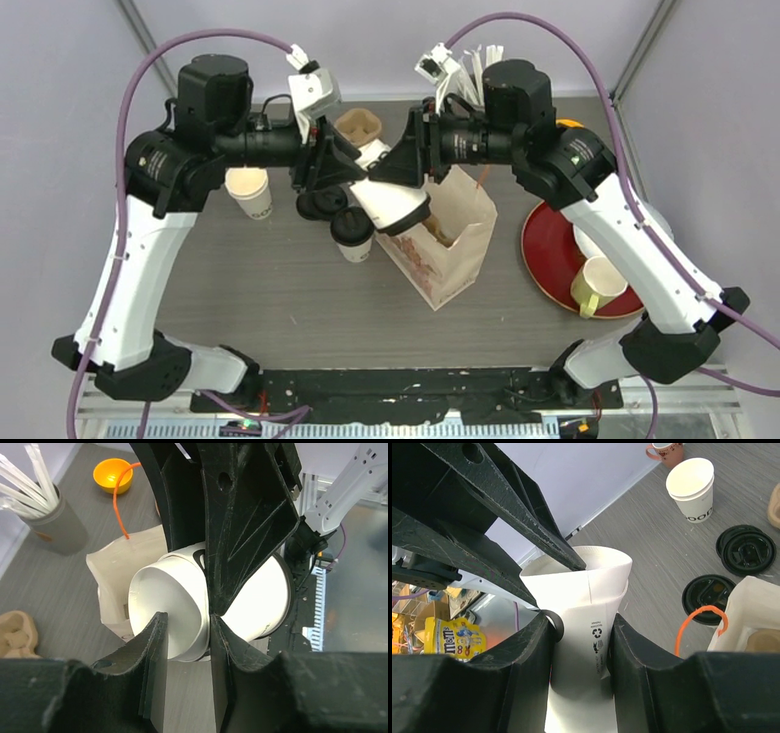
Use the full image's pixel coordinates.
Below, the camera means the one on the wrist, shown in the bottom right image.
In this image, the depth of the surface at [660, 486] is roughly 658 mm.
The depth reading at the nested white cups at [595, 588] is 114 mm.
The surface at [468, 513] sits 159 mm from the camera.
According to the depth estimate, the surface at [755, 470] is 530 mm from the camera.
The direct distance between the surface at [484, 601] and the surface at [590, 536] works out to 492 mm.
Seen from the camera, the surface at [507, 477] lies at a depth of 147 mm.
